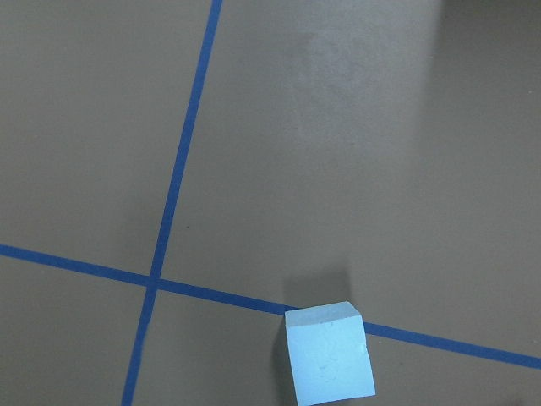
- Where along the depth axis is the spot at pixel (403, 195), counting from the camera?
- 0.356 m.
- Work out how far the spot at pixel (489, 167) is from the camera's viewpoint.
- 0.355 m.
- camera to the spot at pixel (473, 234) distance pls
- 0.353 m.
